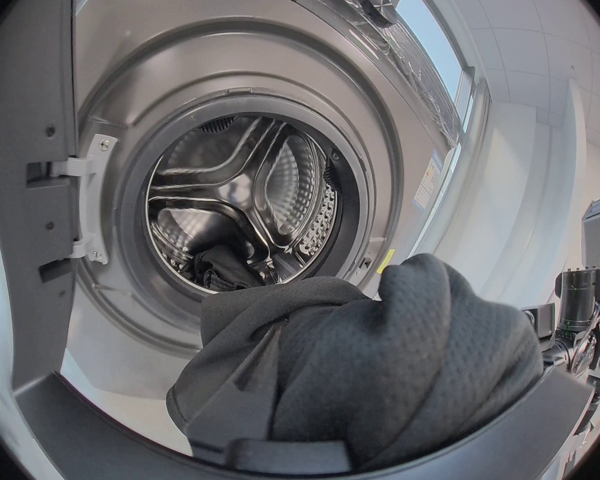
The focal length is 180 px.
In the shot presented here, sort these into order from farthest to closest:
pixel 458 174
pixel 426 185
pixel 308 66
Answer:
pixel 458 174 → pixel 426 185 → pixel 308 66

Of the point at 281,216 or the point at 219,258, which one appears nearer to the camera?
the point at 219,258

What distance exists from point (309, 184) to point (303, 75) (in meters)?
0.409

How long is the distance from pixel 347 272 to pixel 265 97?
27.1 centimetres

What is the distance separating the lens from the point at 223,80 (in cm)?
11.7

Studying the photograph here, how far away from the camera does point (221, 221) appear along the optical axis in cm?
46.0

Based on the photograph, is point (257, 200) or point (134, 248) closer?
point (134, 248)

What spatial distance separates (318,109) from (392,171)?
151 mm

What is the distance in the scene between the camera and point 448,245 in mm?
1708

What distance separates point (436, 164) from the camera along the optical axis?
28.2 cm

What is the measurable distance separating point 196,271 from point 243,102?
0.377 m

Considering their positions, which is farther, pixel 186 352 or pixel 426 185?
pixel 426 185

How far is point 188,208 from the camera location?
409mm

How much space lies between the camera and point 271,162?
17.37 inches

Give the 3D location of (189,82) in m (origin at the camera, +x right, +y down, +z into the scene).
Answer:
(-0.096, -0.134, 0.106)

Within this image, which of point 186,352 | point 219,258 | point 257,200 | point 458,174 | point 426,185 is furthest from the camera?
point 458,174

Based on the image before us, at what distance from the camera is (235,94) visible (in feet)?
0.407

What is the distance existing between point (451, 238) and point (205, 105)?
7.873ft

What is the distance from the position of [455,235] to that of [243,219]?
89.00 inches

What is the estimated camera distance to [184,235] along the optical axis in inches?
17.13

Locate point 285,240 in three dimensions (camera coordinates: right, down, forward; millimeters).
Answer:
(-47, 2, 593)

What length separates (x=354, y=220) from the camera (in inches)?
10.46

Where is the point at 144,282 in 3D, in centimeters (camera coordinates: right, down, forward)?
(-17.9, 5.1, 16.6)
